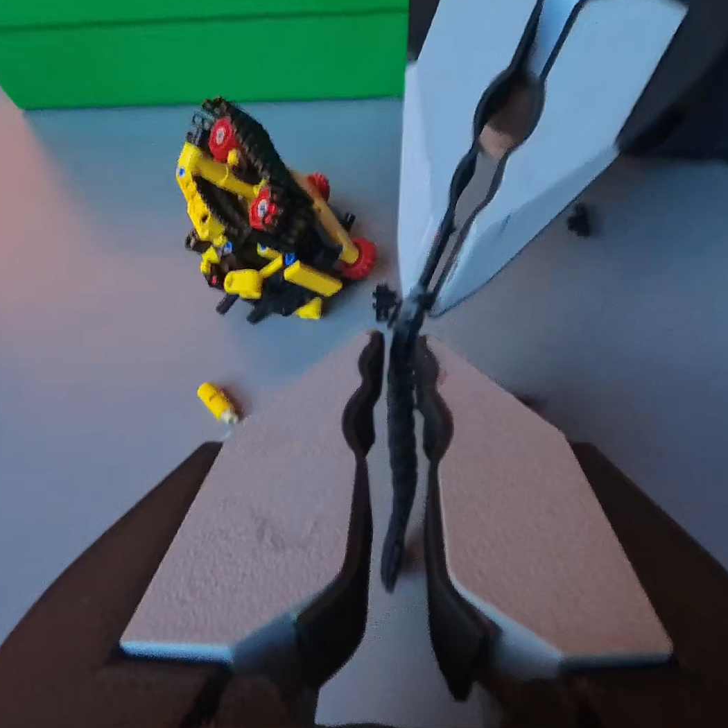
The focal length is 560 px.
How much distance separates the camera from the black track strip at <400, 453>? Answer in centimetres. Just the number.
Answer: 15.3
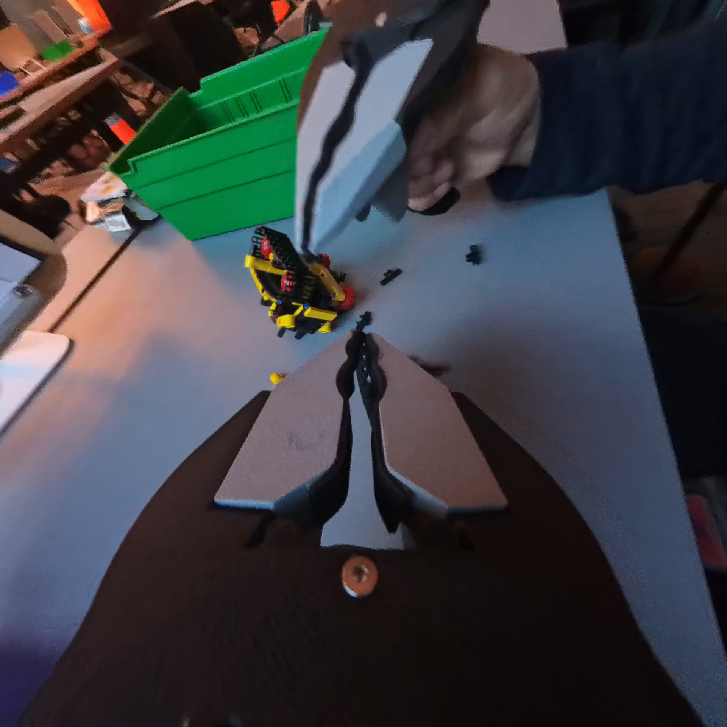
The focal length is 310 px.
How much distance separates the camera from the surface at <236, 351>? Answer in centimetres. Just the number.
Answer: 27.1
